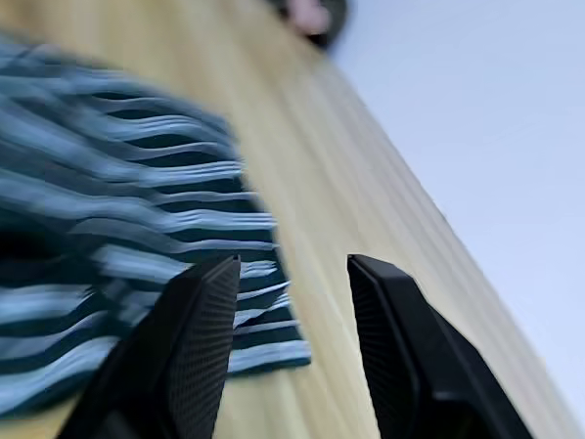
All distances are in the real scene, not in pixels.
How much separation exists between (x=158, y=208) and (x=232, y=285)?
5.15 inches

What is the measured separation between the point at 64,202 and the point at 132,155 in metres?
0.065

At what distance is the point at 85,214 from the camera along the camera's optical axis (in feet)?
0.531

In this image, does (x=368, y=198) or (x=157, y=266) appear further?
(x=368, y=198)

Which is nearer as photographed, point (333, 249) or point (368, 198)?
point (333, 249)

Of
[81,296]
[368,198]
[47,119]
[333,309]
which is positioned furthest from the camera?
[368,198]

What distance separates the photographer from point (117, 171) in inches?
7.74

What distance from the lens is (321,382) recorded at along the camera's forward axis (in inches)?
7.44

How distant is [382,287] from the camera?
70mm

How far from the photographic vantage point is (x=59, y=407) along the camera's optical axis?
0.115 meters

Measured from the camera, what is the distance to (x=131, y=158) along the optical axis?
210 millimetres

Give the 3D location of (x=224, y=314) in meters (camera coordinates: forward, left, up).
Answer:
(0.083, 0.019, -0.027)

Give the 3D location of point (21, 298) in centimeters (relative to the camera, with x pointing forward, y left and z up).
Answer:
(12.5, 11.5, -3.4)

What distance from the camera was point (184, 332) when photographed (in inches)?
2.37

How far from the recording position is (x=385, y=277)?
7.3cm

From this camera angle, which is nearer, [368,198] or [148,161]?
[148,161]

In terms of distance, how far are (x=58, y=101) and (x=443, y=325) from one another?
0.251 m

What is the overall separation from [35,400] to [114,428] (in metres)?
0.100

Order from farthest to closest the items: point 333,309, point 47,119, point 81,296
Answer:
point 333,309
point 47,119
point 81,296

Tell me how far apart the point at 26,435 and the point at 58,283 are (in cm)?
6.1

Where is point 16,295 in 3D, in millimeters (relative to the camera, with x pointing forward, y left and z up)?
(125, 117, -32)

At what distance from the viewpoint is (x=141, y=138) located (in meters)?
0.226
